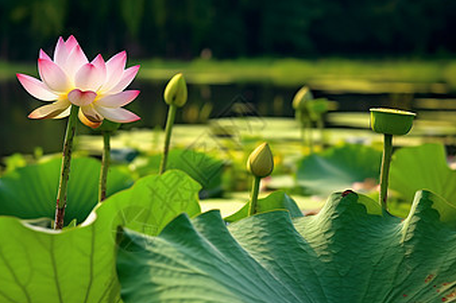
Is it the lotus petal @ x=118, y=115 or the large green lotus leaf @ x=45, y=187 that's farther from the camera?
large green lotus leaf
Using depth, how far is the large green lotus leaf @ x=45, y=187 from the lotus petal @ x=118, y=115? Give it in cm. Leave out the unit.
73.1
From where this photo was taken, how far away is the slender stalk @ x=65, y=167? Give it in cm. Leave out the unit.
176.8
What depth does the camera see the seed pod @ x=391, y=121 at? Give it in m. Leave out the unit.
1.881
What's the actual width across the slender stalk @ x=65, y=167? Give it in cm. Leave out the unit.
1.1
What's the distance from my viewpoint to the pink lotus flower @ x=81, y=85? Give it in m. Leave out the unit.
1.741
